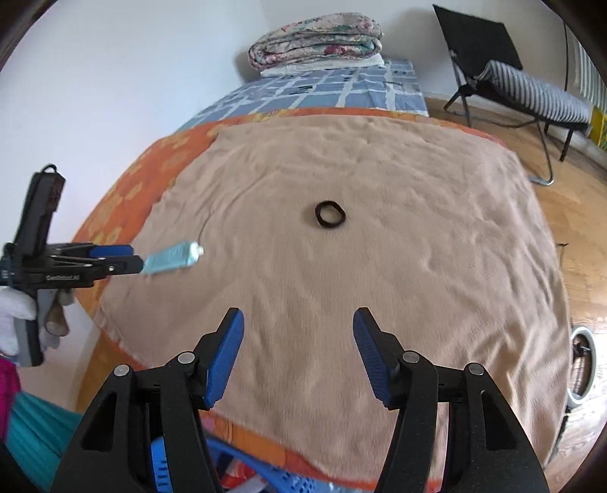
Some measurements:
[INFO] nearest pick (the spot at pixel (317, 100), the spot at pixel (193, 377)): The spot at pixel (193, 377).
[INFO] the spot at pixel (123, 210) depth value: 18.3 inches.
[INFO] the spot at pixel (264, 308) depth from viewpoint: 8.6 inches.
